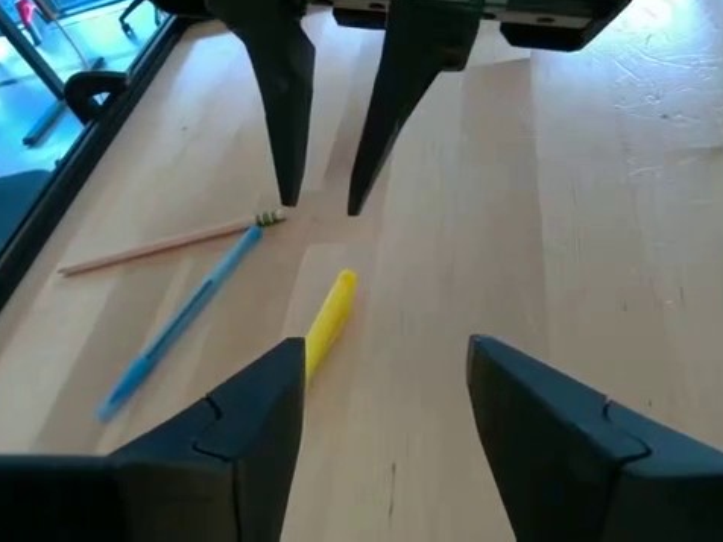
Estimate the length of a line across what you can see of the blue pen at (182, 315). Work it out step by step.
Actual size ≈ 15.2 cm
Opposite edges: (100, 418), (255, 227)
Size in pixels = √((255 − 100)² + (418 − 227)²) = 246 px
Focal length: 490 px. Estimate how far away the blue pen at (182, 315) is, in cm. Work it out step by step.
Depth = focal length × actual size ÷ size in pixels = 490 × 15.2 ÷ 246 = 30.3 cm
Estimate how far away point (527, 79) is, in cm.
35.5
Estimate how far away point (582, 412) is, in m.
0.069
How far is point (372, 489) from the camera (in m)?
0.217
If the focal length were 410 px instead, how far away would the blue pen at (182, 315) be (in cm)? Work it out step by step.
Depth = focal length × actual size ÷ size in pixels = 410 × 15.2 ÷ 246 = 25.3 cm
